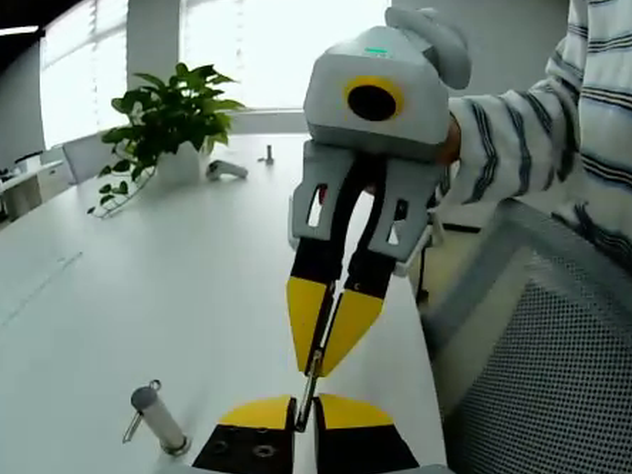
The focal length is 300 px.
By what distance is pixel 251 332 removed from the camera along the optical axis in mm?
294

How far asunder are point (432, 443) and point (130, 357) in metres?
0.29

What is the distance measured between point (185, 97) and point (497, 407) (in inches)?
35.54

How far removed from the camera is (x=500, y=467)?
0.500 feet

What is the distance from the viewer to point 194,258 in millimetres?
430

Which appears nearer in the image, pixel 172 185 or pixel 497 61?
pixel 172 185

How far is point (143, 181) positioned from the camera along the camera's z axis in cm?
78.7

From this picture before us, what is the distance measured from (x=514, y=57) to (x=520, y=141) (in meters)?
2.50

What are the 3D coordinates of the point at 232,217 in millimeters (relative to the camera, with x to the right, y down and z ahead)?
(-161, -40, 573)

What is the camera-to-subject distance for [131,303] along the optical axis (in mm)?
323

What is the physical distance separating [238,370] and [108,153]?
1443mm

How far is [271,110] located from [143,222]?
196.7 centimetres

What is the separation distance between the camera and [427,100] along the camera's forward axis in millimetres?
122

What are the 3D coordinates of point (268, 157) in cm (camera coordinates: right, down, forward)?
(-16.2, -27.8, 101.3)

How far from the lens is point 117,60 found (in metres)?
2.17

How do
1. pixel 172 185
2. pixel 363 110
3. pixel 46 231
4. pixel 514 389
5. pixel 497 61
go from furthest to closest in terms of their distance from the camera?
pixel 497 61
pixel 172 185
pixel 46 231
pixel 514 389
pixel 363 110

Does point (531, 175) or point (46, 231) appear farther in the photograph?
point (46, 231)

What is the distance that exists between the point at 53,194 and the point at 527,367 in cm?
341.6

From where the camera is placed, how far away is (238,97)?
7.423 ft

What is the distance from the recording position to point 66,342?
24.7cm

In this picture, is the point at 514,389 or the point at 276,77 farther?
the point at 276,77

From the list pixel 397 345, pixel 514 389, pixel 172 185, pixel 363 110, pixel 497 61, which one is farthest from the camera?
pixel 497 61

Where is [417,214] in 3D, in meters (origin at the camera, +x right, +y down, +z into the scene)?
(0.054, -0.013, 0.155)
